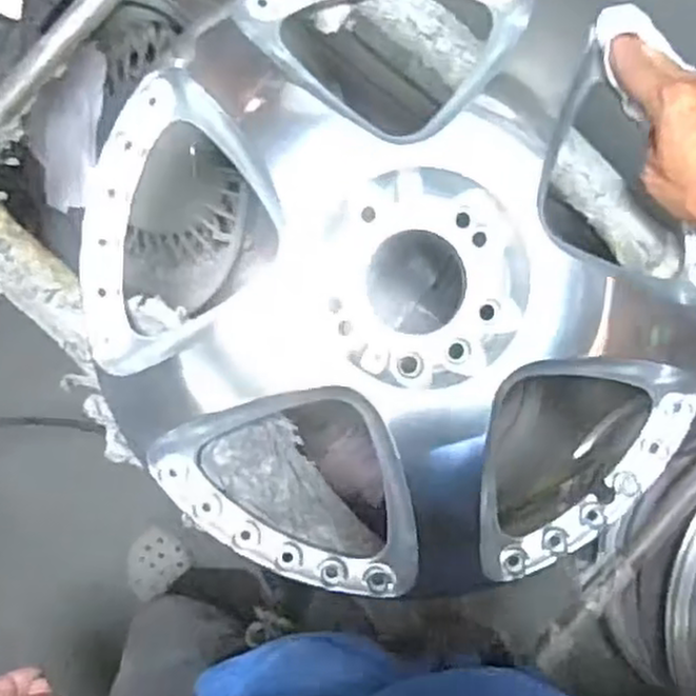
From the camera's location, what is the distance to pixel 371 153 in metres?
0.536

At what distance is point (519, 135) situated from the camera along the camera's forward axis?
1.855 feet

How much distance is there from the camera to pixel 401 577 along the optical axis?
524 mm

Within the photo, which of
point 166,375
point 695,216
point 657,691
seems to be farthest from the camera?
point 657,691

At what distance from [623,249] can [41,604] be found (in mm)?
1125

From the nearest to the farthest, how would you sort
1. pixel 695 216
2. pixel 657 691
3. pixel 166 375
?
pixel 695 216 < pixel 166 375 < pixel 657 691

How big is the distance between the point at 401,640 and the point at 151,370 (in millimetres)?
263

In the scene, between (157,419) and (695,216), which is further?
(157,419)

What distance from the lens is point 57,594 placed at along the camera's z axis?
1.274 meters

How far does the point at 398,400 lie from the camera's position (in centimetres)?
54.9

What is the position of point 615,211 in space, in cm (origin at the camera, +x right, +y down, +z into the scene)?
(19.3, -9.8, 55.6)

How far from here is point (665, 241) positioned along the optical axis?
1.813 feet

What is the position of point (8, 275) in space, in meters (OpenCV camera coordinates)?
(-0.230, -0.049, 0.541)

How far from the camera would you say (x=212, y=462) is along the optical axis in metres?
0.553

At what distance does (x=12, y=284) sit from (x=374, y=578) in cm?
32.0

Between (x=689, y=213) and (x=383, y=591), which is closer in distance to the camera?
(x=689, y=213)

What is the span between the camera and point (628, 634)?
3.273 ft

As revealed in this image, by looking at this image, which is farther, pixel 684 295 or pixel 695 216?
pixel 684 295

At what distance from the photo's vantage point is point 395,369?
21.60 inches

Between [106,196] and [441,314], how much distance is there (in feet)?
0.777

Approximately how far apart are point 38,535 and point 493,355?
39.51 inches

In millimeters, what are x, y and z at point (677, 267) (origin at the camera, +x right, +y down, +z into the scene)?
(237, -57, 552)

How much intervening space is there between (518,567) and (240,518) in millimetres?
198
